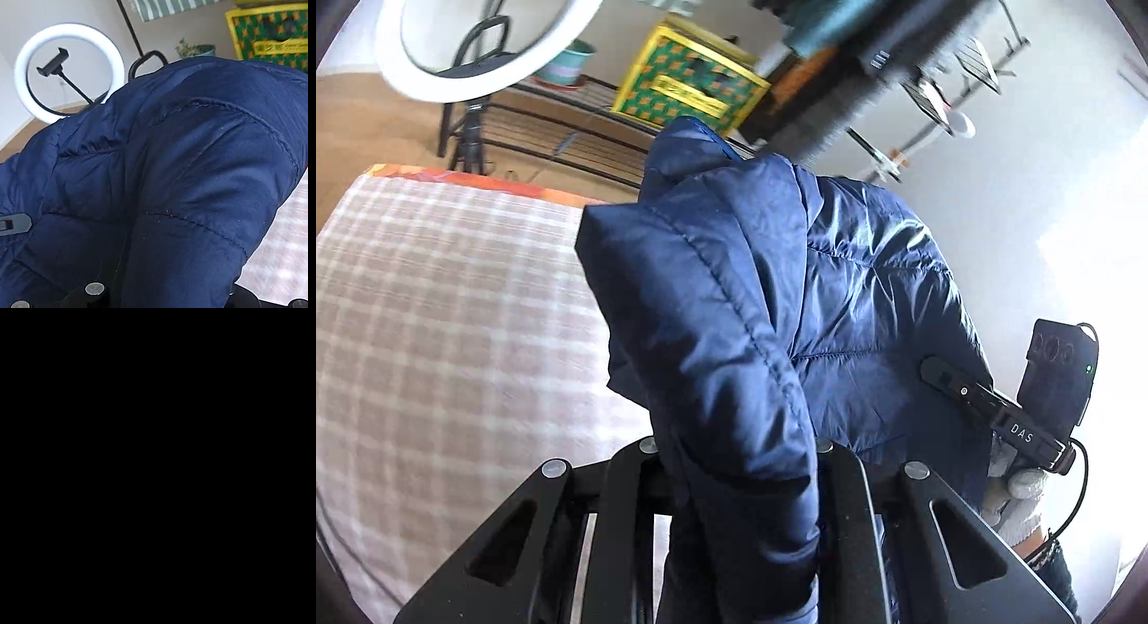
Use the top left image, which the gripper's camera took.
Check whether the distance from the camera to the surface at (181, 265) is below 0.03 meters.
No.
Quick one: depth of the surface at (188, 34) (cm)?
It's 113.4 centimeters away.
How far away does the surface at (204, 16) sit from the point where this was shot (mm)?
Around 1020 millimeters.
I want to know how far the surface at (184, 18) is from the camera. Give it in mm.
Maybe 1084 millimeters.
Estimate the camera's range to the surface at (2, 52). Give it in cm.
Approximately 226.7 centimeters.
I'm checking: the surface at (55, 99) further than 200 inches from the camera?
No.
